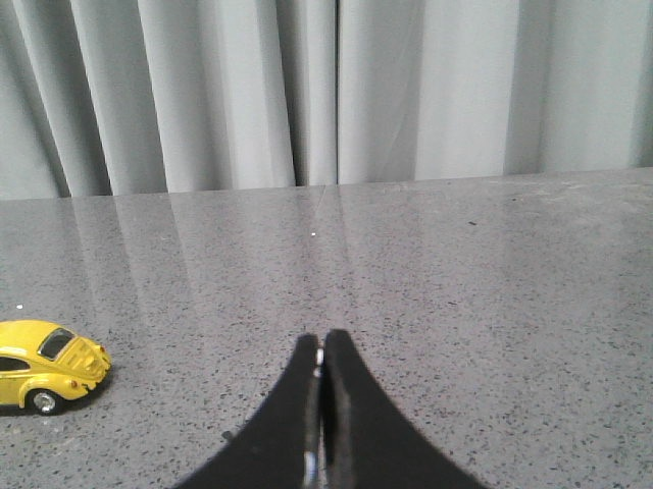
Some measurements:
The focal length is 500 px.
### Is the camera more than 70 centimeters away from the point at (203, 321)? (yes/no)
No.

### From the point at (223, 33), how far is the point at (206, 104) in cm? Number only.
10.4

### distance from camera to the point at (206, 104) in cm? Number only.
71.6

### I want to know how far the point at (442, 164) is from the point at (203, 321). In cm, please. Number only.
46.3

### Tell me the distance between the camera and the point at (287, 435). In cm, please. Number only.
7.2

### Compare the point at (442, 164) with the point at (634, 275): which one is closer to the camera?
point at (634, 275)

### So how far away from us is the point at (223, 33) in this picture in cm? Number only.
65.8

